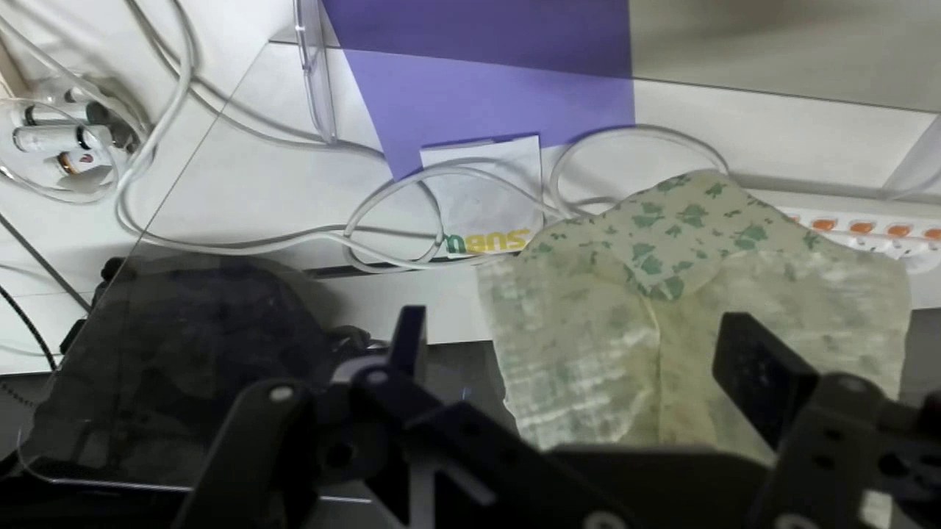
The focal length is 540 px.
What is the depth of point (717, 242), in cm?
32.1
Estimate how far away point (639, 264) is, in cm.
30.2
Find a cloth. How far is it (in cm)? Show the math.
Location: (612, 296)
Opposite edges: (482, 301), (907, 326)
Apparent span = sqrt((907 - 482)^2 + (326 - 301)^2) = 426 px
Real span: about 21.3 cm
Distance from the camera = focal length * real span / apparent span = 540 * 21.3 / 426 = 27.0 cm
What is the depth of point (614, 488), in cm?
8.6
